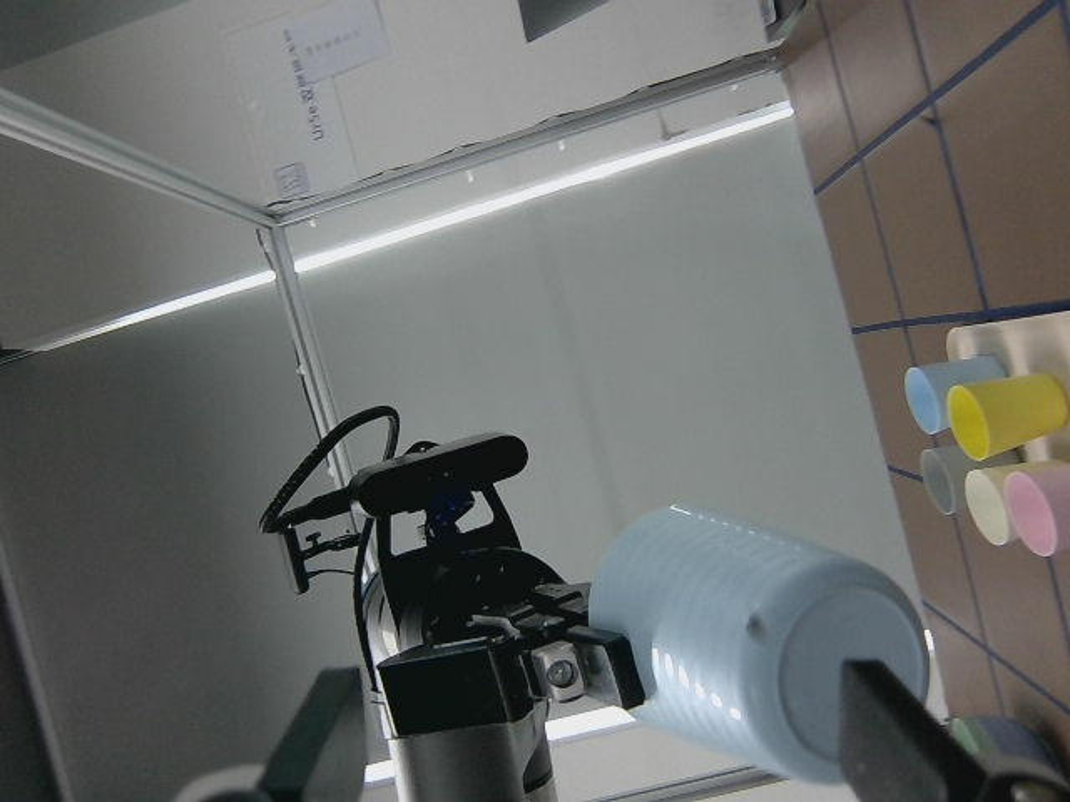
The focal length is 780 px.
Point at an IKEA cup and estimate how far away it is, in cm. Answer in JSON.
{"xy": [1005, 413], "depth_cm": 72.4}
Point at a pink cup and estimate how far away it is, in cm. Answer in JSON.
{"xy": [1034, 493], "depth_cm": 66.9}
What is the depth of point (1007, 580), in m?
0.975
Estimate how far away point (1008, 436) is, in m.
0.728
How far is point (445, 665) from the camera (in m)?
0.273
